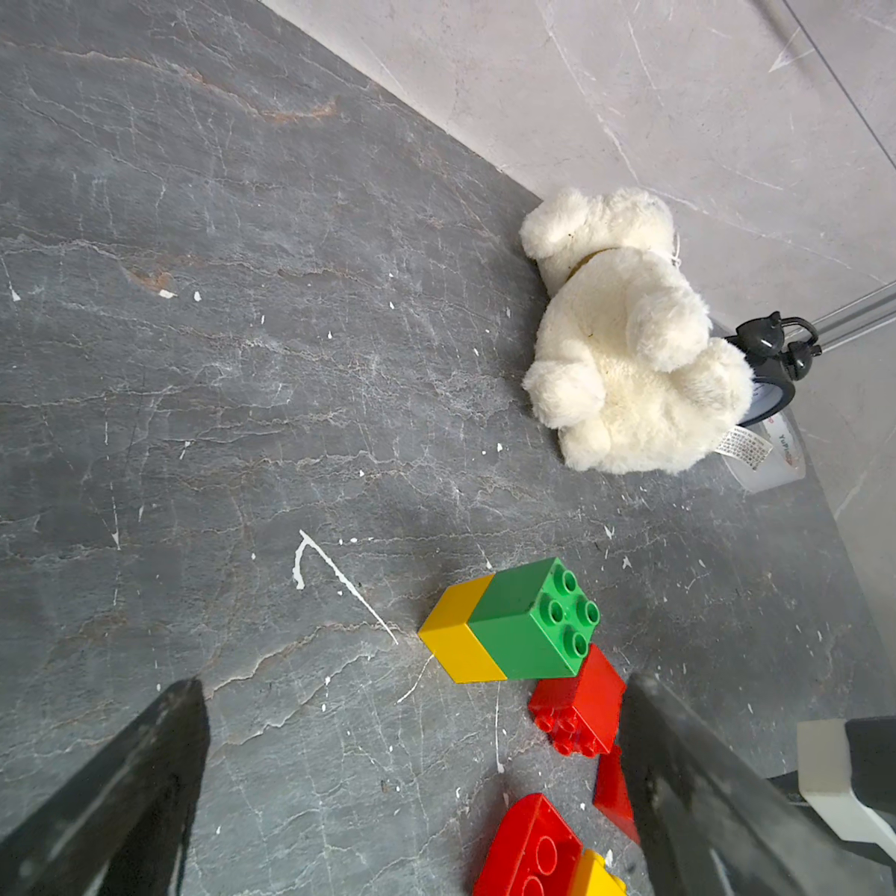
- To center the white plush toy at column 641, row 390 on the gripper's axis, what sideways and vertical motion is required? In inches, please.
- To center the white plush toy at column 641, row 390 on the tool axis, the gripper moves 6.3 in to the right and 1.9 in down.
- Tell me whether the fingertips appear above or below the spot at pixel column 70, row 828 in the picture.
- The fingertips appear above the spot at pixel column 70, row 828 in the picture.
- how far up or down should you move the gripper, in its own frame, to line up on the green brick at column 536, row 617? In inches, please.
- The TCP, moving up or down in the gripper frame to center on the green brick at column 536, row 617, needs to go 2.5 in down.
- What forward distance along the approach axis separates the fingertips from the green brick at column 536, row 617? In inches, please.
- 3.3 in in the pointing direction.
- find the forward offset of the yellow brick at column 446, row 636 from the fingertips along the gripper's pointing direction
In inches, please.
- The yellow brick at column 446, row 636: 4.3 in.
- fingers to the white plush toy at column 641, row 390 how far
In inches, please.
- It's 12.2 in.
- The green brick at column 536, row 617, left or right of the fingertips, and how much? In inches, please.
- Best guess: 1.9 in to the right.
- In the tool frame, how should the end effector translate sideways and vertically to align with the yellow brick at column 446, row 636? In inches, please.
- To center the yellow brick at column 446, row 636 on the tool axis, the gripper moves 0.6 in to the right and 4.1 in down.
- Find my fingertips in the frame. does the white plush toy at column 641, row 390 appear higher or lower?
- The white plush toy at column 641, row 390 is higher in the frame.
